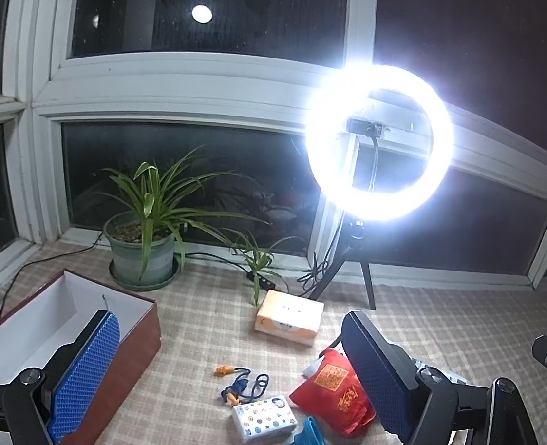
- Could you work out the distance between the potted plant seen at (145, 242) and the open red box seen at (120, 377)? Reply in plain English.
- My estimate is 214 millimetres.
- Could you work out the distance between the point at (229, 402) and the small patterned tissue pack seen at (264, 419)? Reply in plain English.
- My estimate is 66 millimetres.
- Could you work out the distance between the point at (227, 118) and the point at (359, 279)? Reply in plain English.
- My estimate is 481 millimetres.
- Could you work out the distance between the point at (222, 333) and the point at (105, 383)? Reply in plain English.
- My estimate is 245 millimetres.
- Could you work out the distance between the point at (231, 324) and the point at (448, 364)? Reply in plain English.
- My estimate is 448 millimetres.
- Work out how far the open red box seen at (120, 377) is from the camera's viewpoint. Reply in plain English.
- The open red box seen at (120, 377) sits about 305 millimetres away.
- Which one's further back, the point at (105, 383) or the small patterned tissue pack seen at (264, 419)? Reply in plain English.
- The small patterned tissue pack seen at (264, 419).
